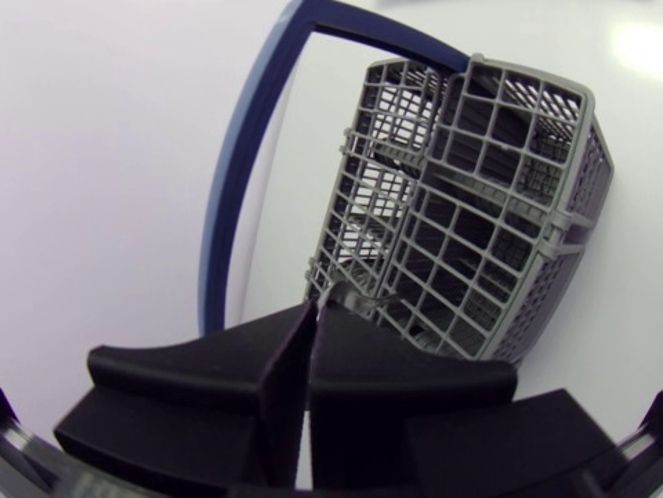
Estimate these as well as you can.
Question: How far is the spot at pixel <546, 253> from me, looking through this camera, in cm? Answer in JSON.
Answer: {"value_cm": 10}

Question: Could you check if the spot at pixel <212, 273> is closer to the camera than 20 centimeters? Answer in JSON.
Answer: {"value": true}

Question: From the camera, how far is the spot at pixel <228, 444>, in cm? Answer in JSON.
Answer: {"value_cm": 3}

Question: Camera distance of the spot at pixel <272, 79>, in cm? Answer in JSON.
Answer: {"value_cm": 9}

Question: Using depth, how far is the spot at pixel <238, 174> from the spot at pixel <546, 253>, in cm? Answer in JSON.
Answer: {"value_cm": 11}

